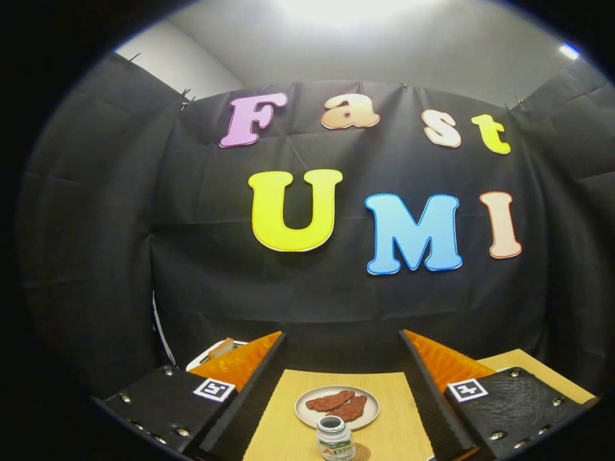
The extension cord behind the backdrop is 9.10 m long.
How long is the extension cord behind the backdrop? 9.10 m
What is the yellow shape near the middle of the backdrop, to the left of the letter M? A letter U
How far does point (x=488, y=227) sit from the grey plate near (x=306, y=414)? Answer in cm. 88.9 cm
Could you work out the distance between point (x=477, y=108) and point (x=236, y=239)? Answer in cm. 132.4 cm
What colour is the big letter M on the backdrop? The letter M is blue.
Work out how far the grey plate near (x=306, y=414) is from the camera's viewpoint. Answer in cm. 36.4 cm
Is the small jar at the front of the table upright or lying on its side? The small jar is standing upright.
